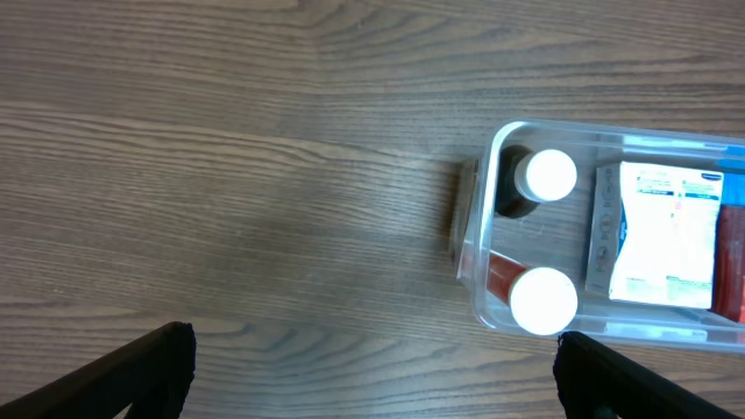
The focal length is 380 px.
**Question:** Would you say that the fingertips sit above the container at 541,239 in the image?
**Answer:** no

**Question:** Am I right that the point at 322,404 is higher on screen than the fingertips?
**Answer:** no

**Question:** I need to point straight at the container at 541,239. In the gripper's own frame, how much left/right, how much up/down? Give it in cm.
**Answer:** 14.7cm right, then 9.6cm down

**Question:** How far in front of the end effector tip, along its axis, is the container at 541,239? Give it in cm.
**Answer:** 21.5cm

